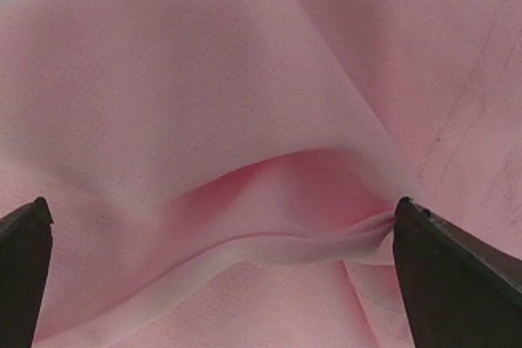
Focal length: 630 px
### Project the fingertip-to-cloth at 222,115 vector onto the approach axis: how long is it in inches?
0.9 inches

